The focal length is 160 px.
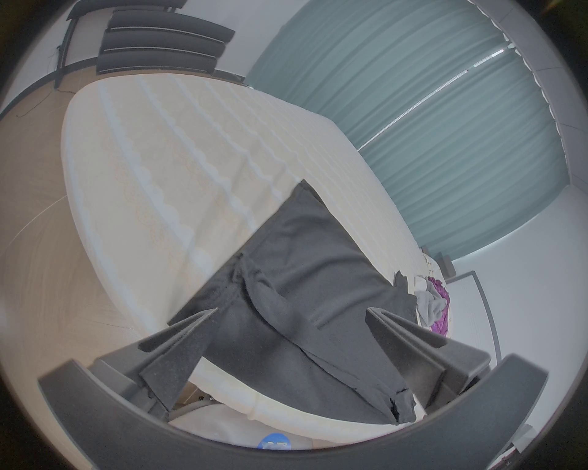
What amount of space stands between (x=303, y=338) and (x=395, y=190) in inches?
67.48

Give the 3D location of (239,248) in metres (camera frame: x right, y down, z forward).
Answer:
(-0.060, 0.014, 0.170)

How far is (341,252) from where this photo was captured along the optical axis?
28.4 centimetres

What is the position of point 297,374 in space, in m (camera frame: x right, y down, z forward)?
(0.005, 0.158, 0.144)

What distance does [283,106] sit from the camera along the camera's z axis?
50.6cm

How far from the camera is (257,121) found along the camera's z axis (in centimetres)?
32.1

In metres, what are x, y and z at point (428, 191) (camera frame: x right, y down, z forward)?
(1.359, -0.443, 1.263)

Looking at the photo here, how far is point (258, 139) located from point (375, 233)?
43.4 centimetres

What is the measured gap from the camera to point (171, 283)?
4.47 inches

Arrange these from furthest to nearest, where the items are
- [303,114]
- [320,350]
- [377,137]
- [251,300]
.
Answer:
[377,137]
[303,114]
[320,350]
[251,300]

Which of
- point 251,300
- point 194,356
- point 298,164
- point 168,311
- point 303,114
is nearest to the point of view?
point 194,356

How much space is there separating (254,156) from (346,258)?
0.25 metres

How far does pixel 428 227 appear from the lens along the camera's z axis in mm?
1433

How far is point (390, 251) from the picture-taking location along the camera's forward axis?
20.51 inches

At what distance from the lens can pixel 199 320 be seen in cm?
7.3

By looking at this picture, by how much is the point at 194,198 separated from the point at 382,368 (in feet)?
1.43

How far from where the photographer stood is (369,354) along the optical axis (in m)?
0.23

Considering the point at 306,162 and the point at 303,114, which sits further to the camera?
the point at 303,114

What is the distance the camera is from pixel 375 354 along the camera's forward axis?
24.0cm

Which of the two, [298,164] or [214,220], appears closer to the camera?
[214,220]

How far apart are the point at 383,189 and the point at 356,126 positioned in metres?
0.72

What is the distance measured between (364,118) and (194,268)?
1.73 meters

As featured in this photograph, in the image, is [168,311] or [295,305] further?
[295,305]
